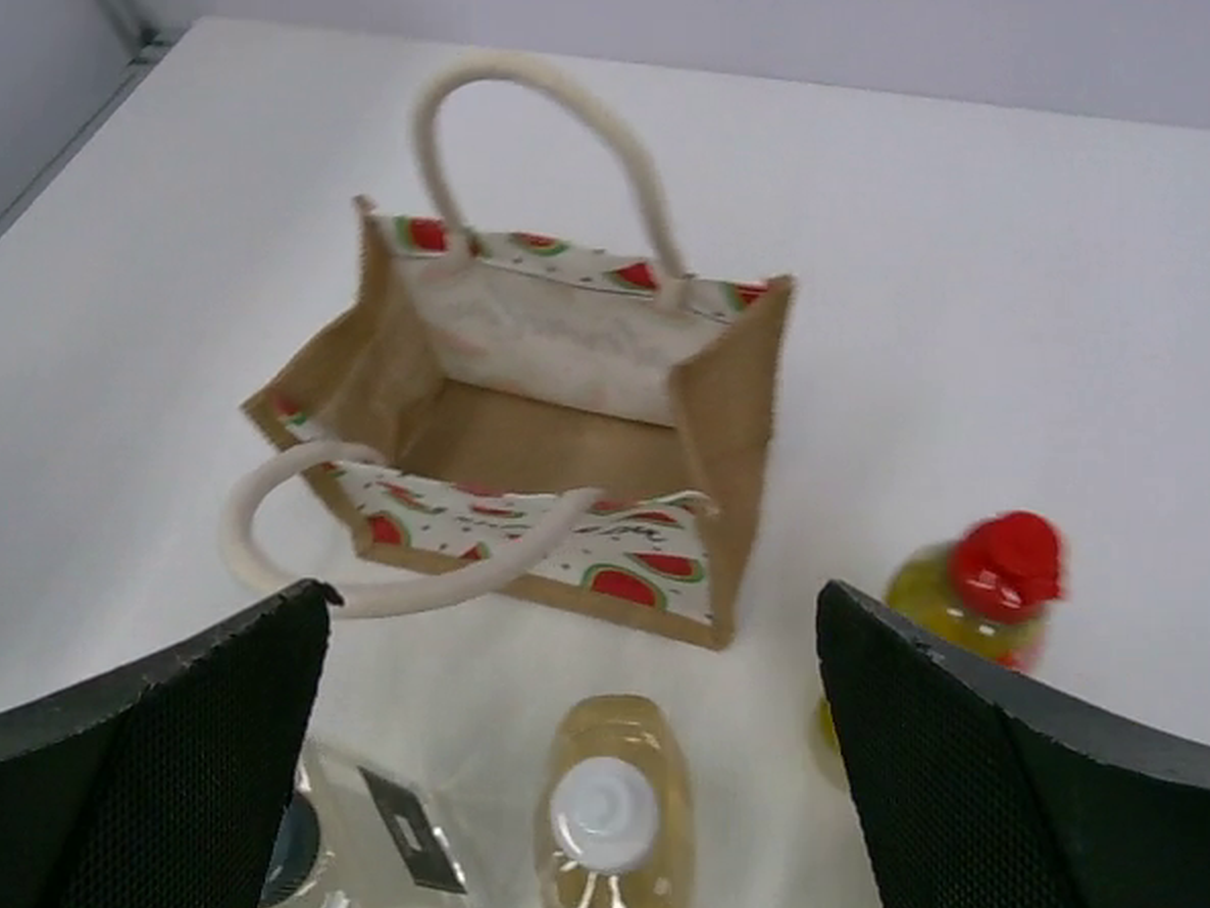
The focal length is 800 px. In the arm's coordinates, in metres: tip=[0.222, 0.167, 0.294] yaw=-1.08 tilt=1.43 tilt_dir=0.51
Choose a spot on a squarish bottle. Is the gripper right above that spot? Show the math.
Squarish bottle: at (613, 825)
Spot straight below the gripper: (620, 751)
Error right in the image ≈ -0.002 m
Error up in the image ≈ -0.025 m
Image right, in the arm's axes = (cos(yaw), sin(yaw)) = (cos(-1.08), sin(-1.08)) = (0.471, -0.882)
Image up, in the arm's axes = (-sin(yaw), cos(yaw)) = (0.882, 0.471)
Move = error right * image right + error up * image up = -0.002 * (0.471, -0.882) + (-0.025) * (0.882, 0.471) = (-0.023, -0.010) m
Goal = tip + move = (0.222, 0.167) + (-0.023, -0.010) = (0.199, 0.157) m
Distance to move = sqrt((-0.023)^2 + (-0.010)^2) = 0.025 m
Lined up (within 0.02 m)? 0.025 >= 0.02, so no
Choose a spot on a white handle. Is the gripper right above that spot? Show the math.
White handle: at (517, 558)
Spot straight below the gripper: (620, 751)
Error right in the image ≈ -0.033 m
Error up in the image ≈ 0.062 m
Image right, in the arm's axes = (cos(yaw), sin(yaw)) = (cos(-1.08), sin(-1.08)) = (0.471, -0.882)
Image up, in the arm's axes = (-sin(yaw), cos(yaw)) = (0.882, 0.471)
Move = error right * image right + error up * image up = -0.033 * (0.471, -0.882) + 0.062 * (0.882, 0.471) = (0.039, 0.058) m
Goal = tip + move = (0.222, 0.167) + (0.039, 0.058) = (0.261, 0.225) m
Distance to move = sqrt(0.039^2 + 0.058^2) = 0.070 m
Lined up (within 0.02 m)? 0.070 >= 0.02, so no
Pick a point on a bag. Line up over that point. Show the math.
Bag: at (531, 417)
Spot straight below the gripper: (620, 751)
Error right in the image ≈ -0.062 m
Error up in the image ≈ 0.239 m
Image right, in the arm's axes = (cos(yaw), sin(yaw)) = (cos(-1.08), sin(-1.08)) = (0.471, -0.882)
Image up, in the arm's axes = (-sin(yaw), cos(yaw)) = (0.882, 0.471)
Move = error right * image right + error up * image up = -0.062 * (0.471, -0.882) + 0.239 * (0.882, 0.471) = (0.182, 0.167) m
Goal = tip + move = (0.222, 0.167) + (0.182, 0.167) = (0.404, 0.334) m
Distance to move = sqrt(0.182^2 + 0.167^2) = 0.247 m
Lined up to begin with (within 0.02 m)? 0.247 >= 0.02, so no
